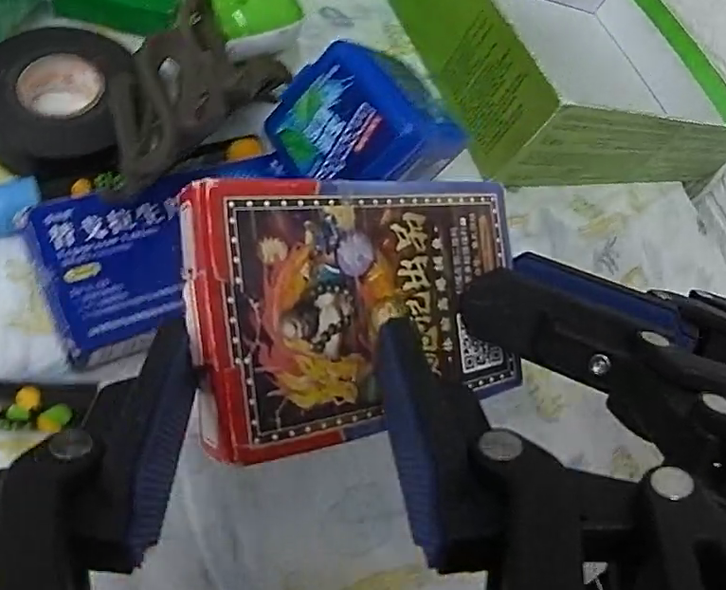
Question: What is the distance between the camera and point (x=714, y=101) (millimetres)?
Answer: 409 mm.

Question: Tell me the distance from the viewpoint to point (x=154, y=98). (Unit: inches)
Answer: 6.6 in.

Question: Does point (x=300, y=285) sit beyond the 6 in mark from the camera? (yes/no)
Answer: No.

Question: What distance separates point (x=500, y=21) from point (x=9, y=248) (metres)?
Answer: 0.247 m.

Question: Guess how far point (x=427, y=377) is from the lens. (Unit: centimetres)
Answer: 10.2 cm.

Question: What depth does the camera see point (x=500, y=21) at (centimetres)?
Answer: 26.4 cm.

